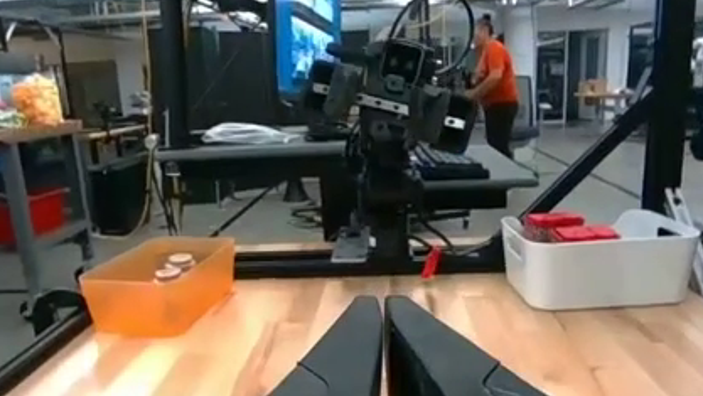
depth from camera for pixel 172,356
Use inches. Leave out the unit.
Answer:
22.0
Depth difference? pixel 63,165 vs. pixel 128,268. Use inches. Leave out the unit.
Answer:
114.2
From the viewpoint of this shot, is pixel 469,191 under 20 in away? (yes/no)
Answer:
no
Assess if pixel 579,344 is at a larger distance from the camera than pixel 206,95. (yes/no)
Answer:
no
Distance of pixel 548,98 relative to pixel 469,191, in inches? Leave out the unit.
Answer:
159.5
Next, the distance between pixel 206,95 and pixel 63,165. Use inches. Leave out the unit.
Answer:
105.8
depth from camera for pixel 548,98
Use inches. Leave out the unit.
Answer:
189.9
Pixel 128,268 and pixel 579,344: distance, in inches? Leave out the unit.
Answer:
21.3
